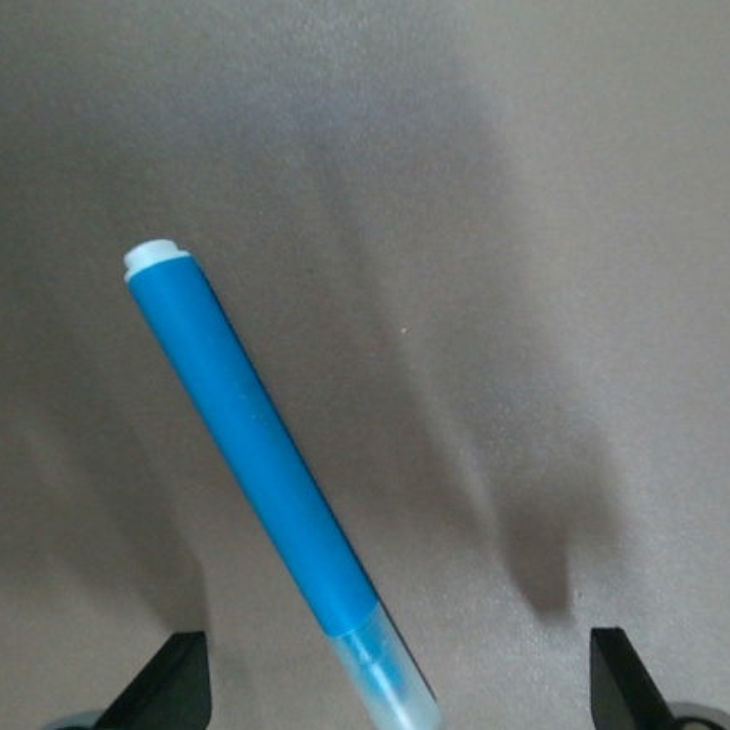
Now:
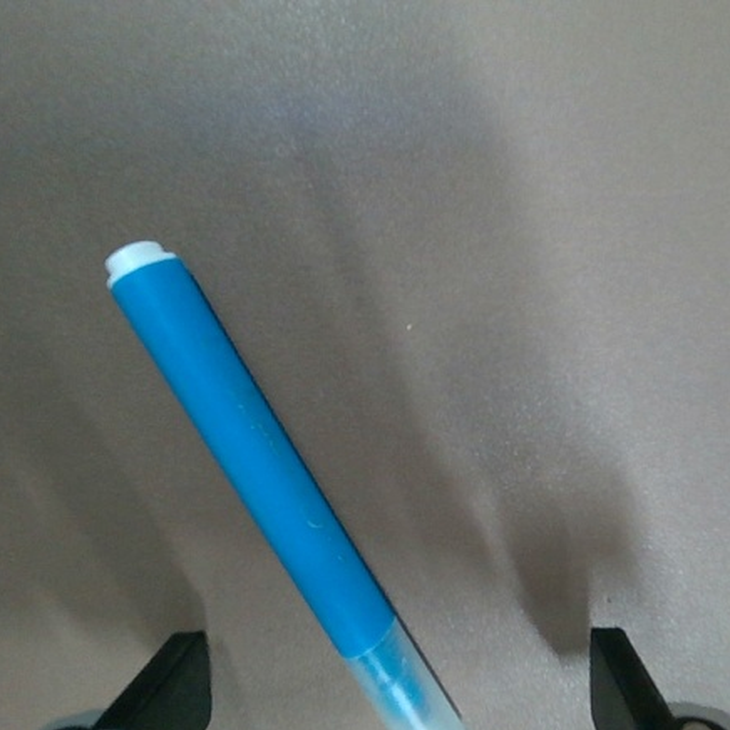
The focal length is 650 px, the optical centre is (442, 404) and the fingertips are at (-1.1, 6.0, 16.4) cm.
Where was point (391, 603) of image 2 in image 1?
[375, 588]
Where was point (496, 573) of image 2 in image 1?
[475, 564]
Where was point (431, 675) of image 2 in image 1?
[409, 658]
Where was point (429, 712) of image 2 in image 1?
[406, 692]
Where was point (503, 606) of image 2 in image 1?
[480, 596]
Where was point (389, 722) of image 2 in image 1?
[368, 700]
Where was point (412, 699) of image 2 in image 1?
[391, 678]
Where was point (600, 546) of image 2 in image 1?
[574, 544]
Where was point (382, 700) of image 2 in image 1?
[362, 679]
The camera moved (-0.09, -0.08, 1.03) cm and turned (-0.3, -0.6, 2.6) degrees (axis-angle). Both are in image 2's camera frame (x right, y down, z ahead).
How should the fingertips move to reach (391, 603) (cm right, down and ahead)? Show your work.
Match in image 1: (375, 588)
Lens distortion: small
With the camera's turn undone = (375, 588) rotated by (0.3, 0.6, -2.6) degrees = (390, 587)
Parallax in y = 587 - 603 = -16 px
Pixels from centre = 587 - 404 = 183 px
Depth = (focal length · move down - pixels from centre · move ahead) / parallax = (650 · (-0.08) - 183 · 1.03) / (-16) = (-52 - 188.49) / (-16) = -240.49 / (-16) = 15.0 cm
Right of the camera = (x - centre x) · depth / focal length = (391 - 442) · 15.0 / 650 = -1.2 cm
Down from the camera = (y - centre y) · depth / focal length = (603 - 404) · 15.0 / 650 = 4.6 cm
From the fingertips = (right, down, depth) - fingertips = (-1.2, 4.6, 15.0) - (-1.1, 6.0, 16.4) = (-0.1, -1.4, -1.4) cm
Between the fingers? maybe
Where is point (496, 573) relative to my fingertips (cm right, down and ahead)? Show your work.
Match in image 1: (475, 564)
Lens distortion: small
With the camera's turn undone = (475, 564) rotated by (0.3, 0.6, -2.6) degrees = (489, 559)
Parallax in y = 559 - 573 = -14 px
Pixels from centre = 559 - 404 = 155 px
Depth = (focal length · move down - pixels from centre · move ahead) / parallax = (650 · (-0.08) - 155 · 1.03) / (-14) = (-52 - 159.65) / (-14) = -211.65 / (-14) = 15.1 cm
Right of the camera = (x - centre x) · depth / focal length = (496 - 442) · 15.1 / 650 = 1.3 cm
Down from the camera = (y - centre y) · depth / focal length = (573 - 404) · 15.1 / 650 = 3.9 cm
From the fingertips = (right, down, depth) - fingertips = (1.3, 3.9, 15.1) - (-1.1, 6.0, 16.4) = (2.4, -2.1, -1.3) cm
Between the fingers? no
